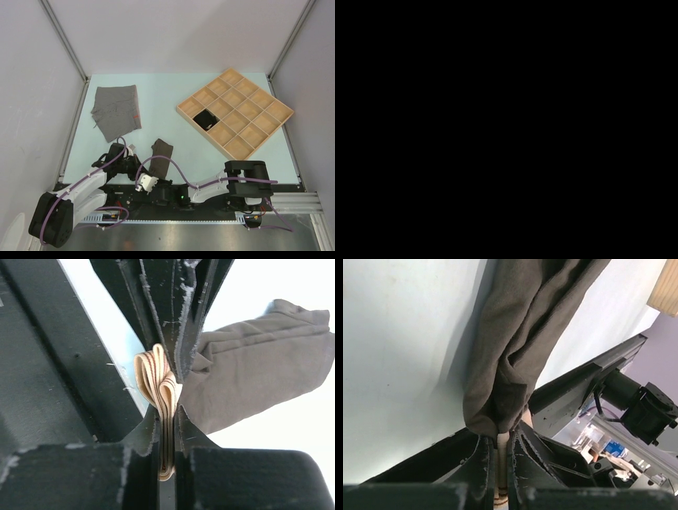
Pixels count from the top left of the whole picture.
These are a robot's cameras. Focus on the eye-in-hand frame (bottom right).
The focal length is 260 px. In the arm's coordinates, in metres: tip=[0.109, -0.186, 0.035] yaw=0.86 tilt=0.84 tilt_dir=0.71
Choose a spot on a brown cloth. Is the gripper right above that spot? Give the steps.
Brown cloth: pixel (530, 330)
Spot straight below the gripper: (464, 405)
Error right in the picture ~ 0.047 m
Error up in the picture ~ 0.035 m
Picture right, in the arm's axes = (cos(yaw), sin(yaw)) = (cos(0.86), sin(0.86)) = (0.652, 0.758)
Picture up, in the arm's axes = (-sin(yaw), cos(yaw)) = (-0.758, 0.652)
Move = error right * picture right + error up * picture up = 0.047 * (0.652, 0.758) + 0.035 * (-0.758, 0.652) = (0.004, 0.058) m
Goal = tip + move = (0.109, -0.186) + (0.004, 0.058) = (0.113, -0.128) m
Length of the move = sqrt(0.004**2 + 0.058**2) = 0.058 m
Lined up (within 0.02 m)? 0.058 >= 0.02, so no
